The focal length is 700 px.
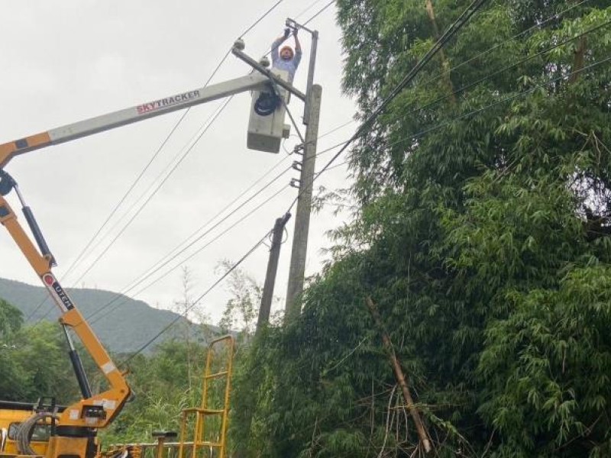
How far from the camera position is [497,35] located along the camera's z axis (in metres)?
10.1

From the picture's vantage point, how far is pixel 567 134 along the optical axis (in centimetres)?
887

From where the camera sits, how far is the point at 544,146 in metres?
9.01

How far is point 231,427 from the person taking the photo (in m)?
11.5

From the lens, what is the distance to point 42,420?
8562mm

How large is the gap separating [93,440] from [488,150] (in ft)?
21.2

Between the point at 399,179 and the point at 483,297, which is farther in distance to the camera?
the point at 399,179

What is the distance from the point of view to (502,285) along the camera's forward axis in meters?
8.35

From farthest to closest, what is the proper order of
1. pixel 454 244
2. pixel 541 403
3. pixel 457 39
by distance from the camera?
pixel 457 39 → pixel 454 244 → pixel 541 403

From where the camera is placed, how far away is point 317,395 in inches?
388

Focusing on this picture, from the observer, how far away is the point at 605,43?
28.4 ft

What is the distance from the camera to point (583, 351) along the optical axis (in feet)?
22.9

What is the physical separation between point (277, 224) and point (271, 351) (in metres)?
2.39

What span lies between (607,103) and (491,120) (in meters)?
1.49

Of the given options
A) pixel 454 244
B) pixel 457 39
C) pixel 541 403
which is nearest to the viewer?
pixel 541 403

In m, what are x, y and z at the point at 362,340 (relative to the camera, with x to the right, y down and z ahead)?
(0.79, 1.54, 9.70)

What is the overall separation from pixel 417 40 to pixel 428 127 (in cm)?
139

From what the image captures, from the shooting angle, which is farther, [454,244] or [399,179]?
[399,179]

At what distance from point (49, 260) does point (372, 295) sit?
4.51 m

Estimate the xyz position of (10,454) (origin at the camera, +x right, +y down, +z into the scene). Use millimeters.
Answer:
(-3405, 2603, 8055)

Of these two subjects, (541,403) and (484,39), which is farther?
(484,39)

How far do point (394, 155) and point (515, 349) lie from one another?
4449mm

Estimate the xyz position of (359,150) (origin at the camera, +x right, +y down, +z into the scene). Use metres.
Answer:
(0.93, -1.35, 12.01)
